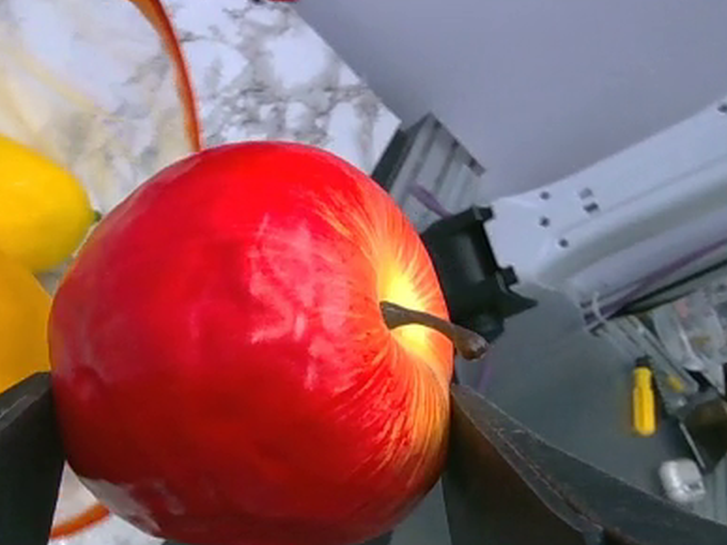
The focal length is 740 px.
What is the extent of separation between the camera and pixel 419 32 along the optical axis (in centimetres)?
77.2

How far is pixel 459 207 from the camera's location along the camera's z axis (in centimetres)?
79.4

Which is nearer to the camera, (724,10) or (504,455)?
(504,455)

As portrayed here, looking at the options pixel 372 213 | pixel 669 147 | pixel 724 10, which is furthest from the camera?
pixel 724 10

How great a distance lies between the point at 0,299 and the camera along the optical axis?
244 millimetres

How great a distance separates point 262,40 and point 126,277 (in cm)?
62.3

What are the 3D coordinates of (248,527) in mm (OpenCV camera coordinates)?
(-18, 40, 112)

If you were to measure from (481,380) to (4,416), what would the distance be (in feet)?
1.973

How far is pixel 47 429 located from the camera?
125 millimetres

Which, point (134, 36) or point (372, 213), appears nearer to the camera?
point (372, 213)

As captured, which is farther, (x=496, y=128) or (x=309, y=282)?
(x=496, y=128)

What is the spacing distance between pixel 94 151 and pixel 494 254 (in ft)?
0.927

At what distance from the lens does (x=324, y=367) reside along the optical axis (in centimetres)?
10.7

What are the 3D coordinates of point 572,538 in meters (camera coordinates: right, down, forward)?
(0.022, 0.029, 0.081)

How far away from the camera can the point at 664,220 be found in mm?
464

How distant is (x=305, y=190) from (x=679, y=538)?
7.2cm

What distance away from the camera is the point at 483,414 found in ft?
0.408

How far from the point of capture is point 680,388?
946 mm

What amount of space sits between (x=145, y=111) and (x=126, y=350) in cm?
47.9

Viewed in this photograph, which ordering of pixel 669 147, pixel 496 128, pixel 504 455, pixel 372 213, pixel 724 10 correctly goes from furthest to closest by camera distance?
1. pixel 496 128
2. pixel 724 10
3. pixel 669 147
4. pixel 372 213
5. pixel 504 455

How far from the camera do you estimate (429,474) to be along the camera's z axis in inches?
4.92

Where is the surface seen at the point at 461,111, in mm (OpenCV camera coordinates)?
(102, -172, 816)
